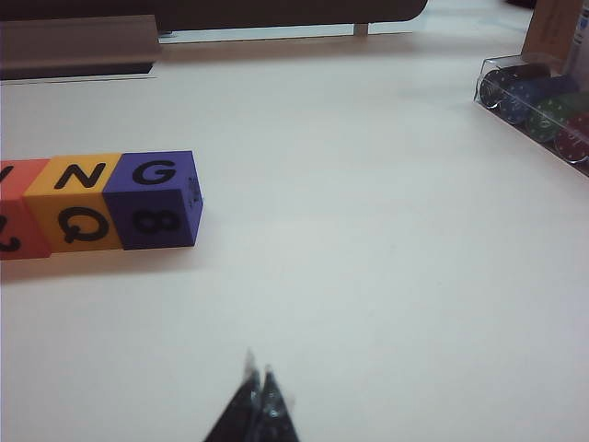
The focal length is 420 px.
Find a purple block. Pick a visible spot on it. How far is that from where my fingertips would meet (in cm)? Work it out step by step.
Where the fingertips would meet: at (260, 382), depth ≈ 9.6 cm
Purple block: at (152, 189), depth ≈ 27.1 cm
Forward = object depth - fingertip depth = 27.1 - 9.6 = 17.5 cm
Right of the fingertips ≈ -8.6 cm
Down from the fingertips ≈ -5.7 cm
Distance = √(forward² + right² + down²) = √(17.5² + (-8.6)² + (-5.7)²) = 20.3 cm
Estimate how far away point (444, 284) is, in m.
0.27
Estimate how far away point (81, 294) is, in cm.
26.8
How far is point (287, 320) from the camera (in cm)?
25.0
